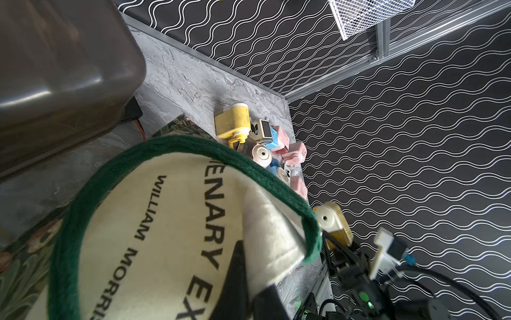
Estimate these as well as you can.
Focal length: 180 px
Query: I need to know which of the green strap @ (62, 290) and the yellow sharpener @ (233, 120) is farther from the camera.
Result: the yellow sharpener
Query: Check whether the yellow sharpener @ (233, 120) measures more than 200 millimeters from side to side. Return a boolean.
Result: false
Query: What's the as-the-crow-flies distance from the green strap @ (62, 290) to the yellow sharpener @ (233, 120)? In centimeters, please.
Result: about 35.0 centimeters
